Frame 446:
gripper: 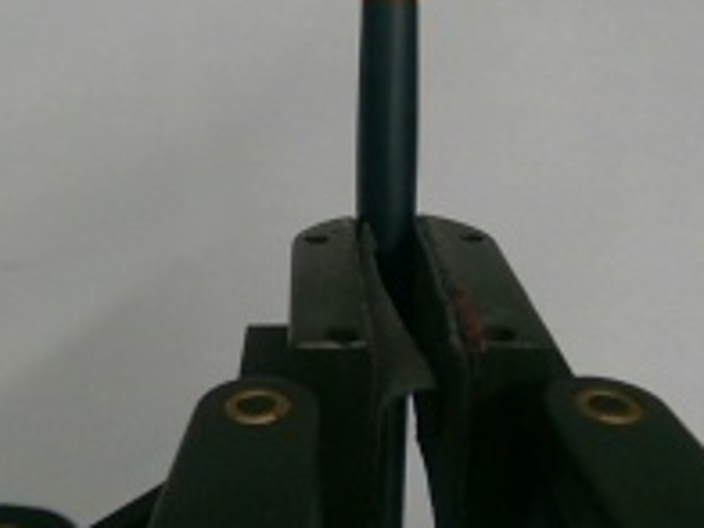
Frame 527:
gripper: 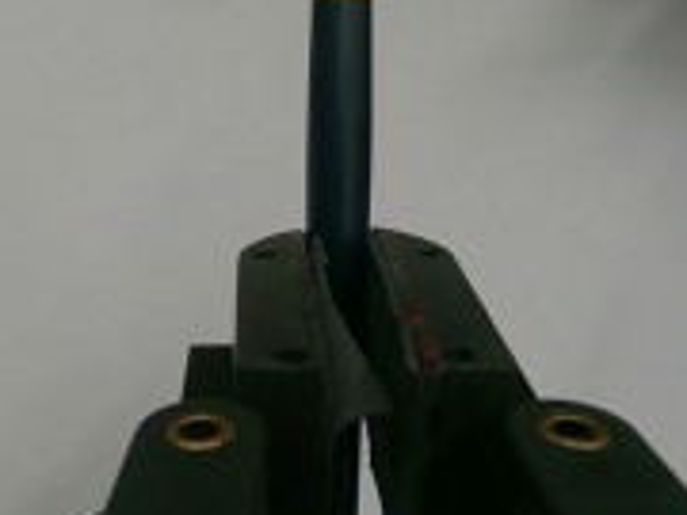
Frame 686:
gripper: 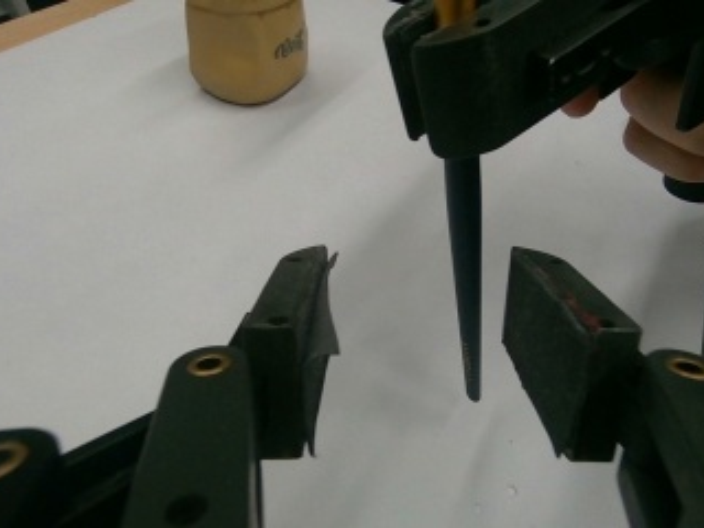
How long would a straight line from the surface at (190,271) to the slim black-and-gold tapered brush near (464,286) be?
16.3cm or so.
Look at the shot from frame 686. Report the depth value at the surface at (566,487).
The camera is 17.2cm from the surface at (566,487).
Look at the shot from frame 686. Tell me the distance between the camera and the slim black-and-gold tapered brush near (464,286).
The slim black-and-gold tapered brush near (464,286) sits about 11.1cm away.
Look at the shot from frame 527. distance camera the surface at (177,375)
20.7cm or so.
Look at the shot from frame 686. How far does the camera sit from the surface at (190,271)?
It's roughly 23.6cm from the lens.
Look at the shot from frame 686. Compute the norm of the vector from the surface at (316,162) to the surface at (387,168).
I'd say 4.5cm.
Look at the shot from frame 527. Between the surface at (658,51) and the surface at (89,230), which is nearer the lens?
It's the surface at (89,230).
